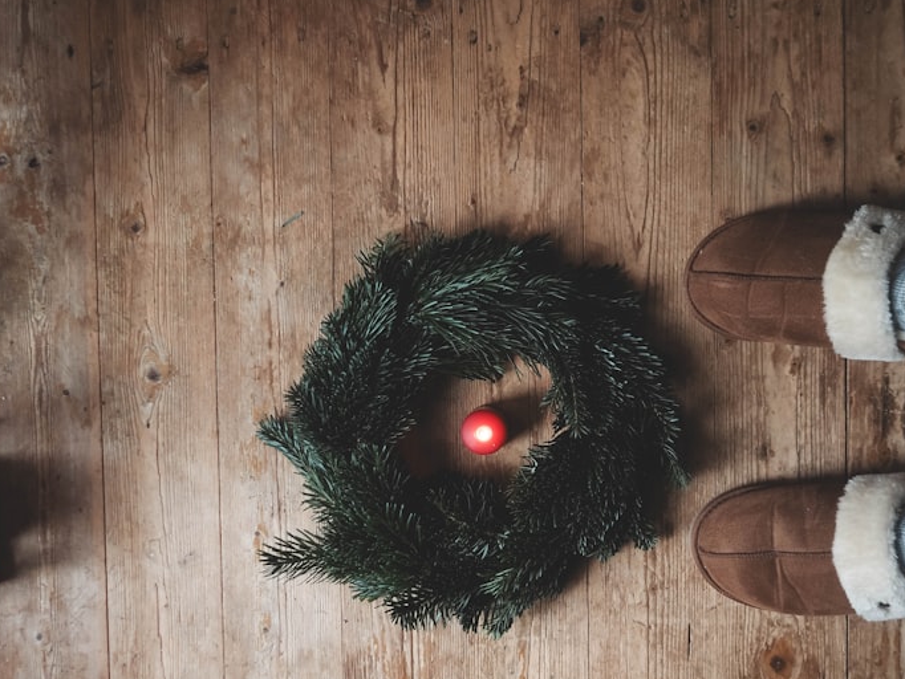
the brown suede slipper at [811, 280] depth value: 26.5 inches.
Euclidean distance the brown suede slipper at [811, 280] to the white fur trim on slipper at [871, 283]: 1.5 inches.
